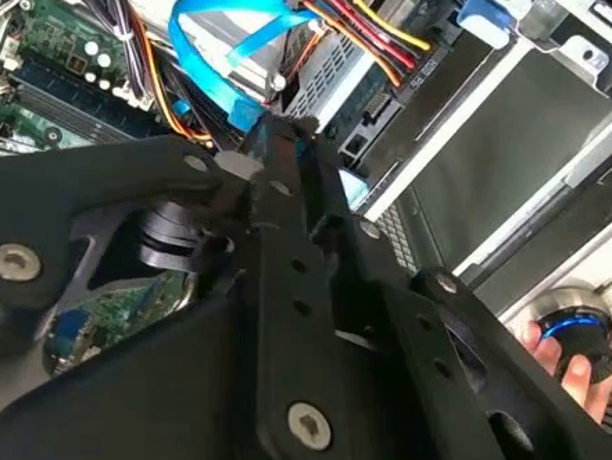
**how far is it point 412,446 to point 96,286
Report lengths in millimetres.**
58 millimetres

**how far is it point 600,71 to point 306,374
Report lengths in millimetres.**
169 millimetres

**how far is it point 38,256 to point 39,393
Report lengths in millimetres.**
19 millimetres

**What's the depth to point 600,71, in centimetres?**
18.9 centimetres

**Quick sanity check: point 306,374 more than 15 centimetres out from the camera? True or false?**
False

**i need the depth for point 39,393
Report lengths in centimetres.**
5.9 centimetres

